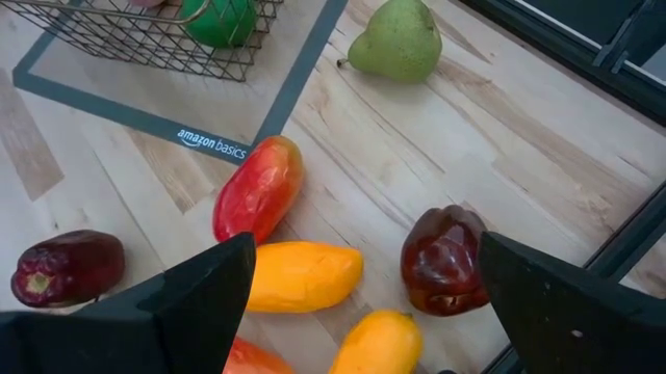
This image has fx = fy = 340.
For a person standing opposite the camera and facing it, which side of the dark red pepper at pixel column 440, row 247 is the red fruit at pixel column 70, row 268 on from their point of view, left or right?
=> right
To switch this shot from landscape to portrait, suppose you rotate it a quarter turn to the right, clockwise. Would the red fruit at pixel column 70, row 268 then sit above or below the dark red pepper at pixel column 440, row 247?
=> above
